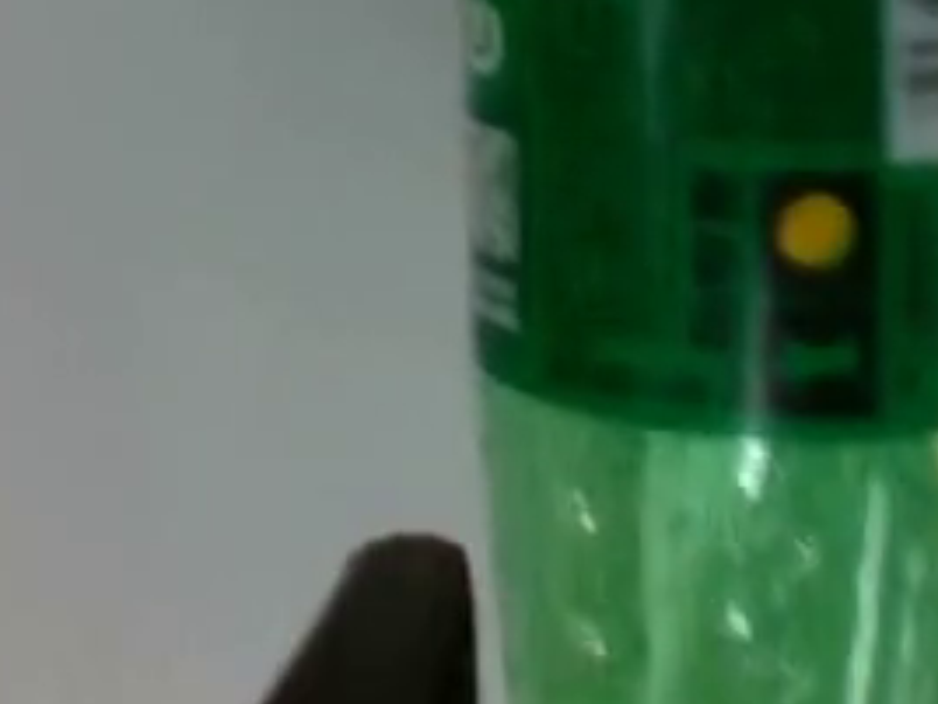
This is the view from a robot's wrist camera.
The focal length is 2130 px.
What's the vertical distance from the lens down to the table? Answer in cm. 24.2
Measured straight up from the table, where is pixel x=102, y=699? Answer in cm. 0.0
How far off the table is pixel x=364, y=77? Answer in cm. 0.0
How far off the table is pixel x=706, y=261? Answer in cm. 5.9
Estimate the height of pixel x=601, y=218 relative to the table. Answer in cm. 5.5
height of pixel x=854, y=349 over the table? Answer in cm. 5.8
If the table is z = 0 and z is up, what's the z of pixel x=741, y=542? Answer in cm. 5.7
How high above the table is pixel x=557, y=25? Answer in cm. 5.3
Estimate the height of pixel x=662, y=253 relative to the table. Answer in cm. 5.8
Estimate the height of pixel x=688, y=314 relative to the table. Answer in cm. 5.8
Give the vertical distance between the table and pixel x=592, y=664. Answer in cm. 4.9
